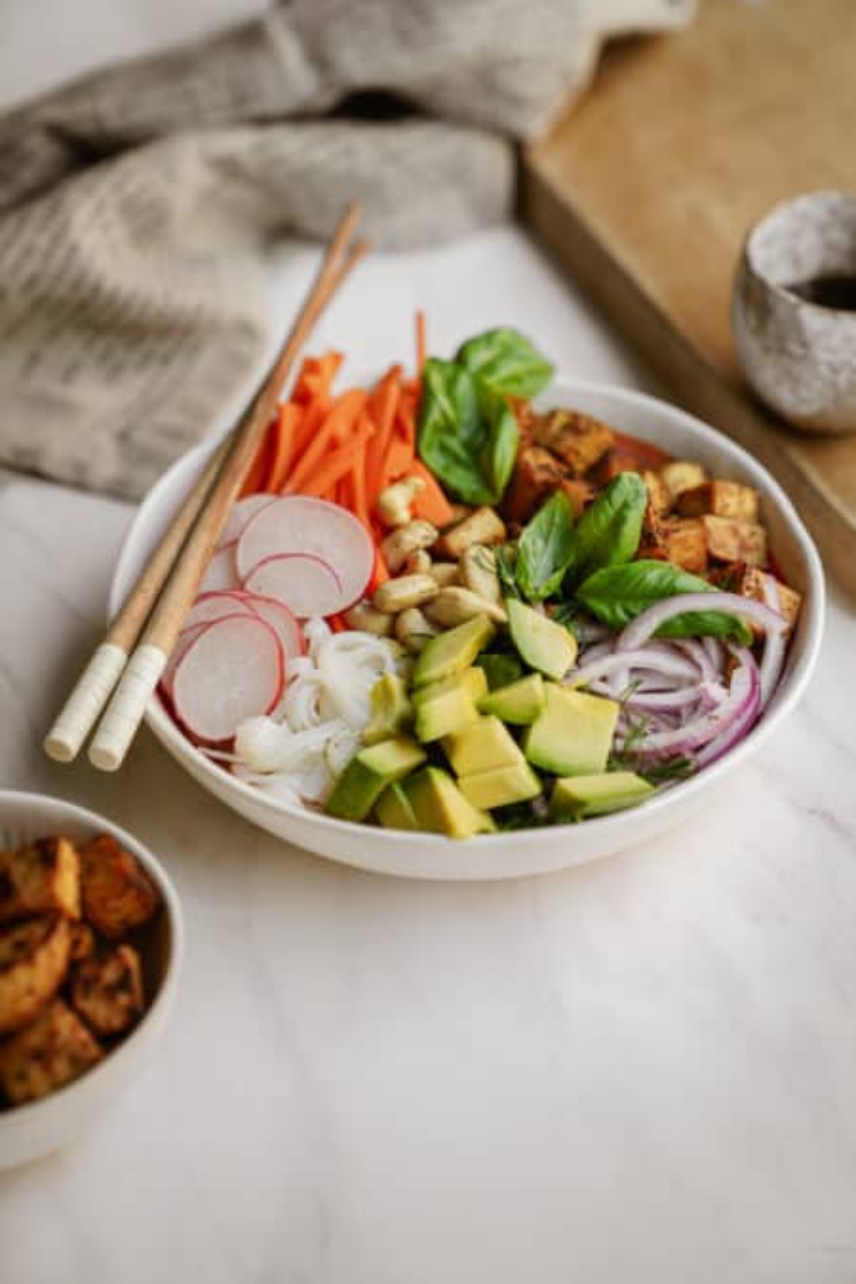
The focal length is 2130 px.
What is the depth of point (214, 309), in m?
0.84
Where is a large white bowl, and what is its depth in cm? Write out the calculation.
Pixel: (522, 841)
Edges: (202, 784), (818, 562)
Size in pixels = √((818 - 202)² + (784 - 562)²) = 655 px
Physical size ≈ 18.9 cm
Distance from the camera = focal length × physical size / size in pixels = 2130 × 18.9 / 655 = 61.5 cm
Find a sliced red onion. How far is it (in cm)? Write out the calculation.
Pixel: (699, 603)
Edges: (624, 626), (777, 611)
Size in pixels = √((777 - 624)² + (626 - 611)²) = 154 px
Physical size ≈ 4.6 cm
Distance from the camera = focal length × physical size / size in pixels = 2130 × 4.6 / 154 = 63.6 cm
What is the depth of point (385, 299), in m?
0.88
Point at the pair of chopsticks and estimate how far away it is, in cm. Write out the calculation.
Pixel: (185, 556)
Edges: (67, 761), (356, 206)
Size in pixels = √((356 - 67)² + (761 - 206)²) = 626 px
Physical size ≈ 19.1 cm
Distance from the camera = focal length × physical size / size in pixels = 2130 × 19.1 / 626 = 65.0 cm
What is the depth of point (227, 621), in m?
0.65
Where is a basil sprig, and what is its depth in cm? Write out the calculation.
Pixel: (649, 590)
Edges: (584, 581), (750, 630)
Size in pixels = √((750 - 584)² + (630 - 581)²) = 173 px
Physical size ≈ 5.3 cm
Distance from the camera = focal length × physical size / size in pixels = 2130 × 5.3 / 173 = 65.3 cm
